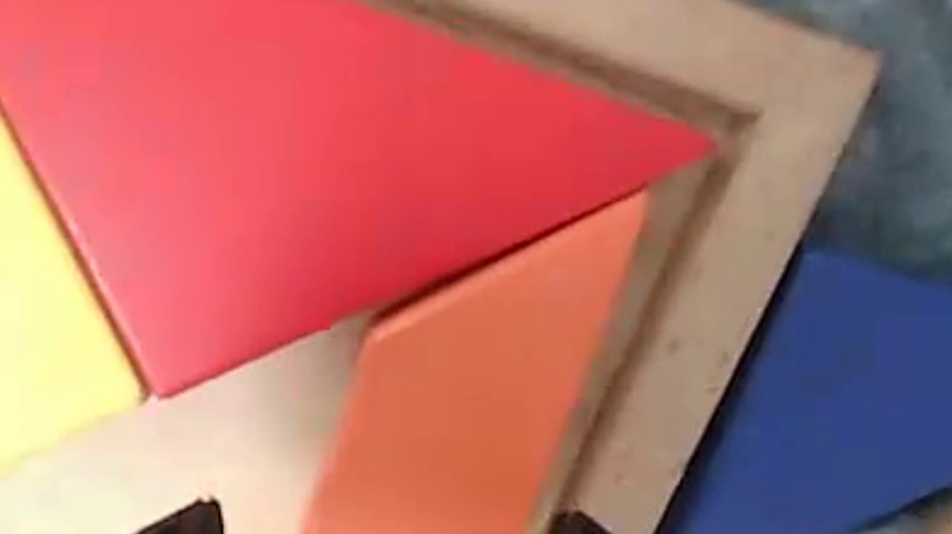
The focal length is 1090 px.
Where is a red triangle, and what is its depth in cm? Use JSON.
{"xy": [246, 105], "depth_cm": 11.8}
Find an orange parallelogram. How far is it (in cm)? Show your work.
Position in the image: (450, 428)
Opposite edges: (349, 398), (548, 476)
Apparent size = sqrt((548 - 349)^2 + (476 - 398)^2) = 214 px
Real size ≈ 2.5 cm
Depth = focal length * real size / apparent size = 1090 * 2.5 / 214 = 12.7 cm
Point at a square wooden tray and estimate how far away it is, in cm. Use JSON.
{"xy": [766, 88], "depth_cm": 11.7}
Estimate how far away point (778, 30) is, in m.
0.116
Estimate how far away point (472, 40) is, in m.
0.121
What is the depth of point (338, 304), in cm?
12.4
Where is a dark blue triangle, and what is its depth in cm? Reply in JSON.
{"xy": [875, 396], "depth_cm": 12.7}
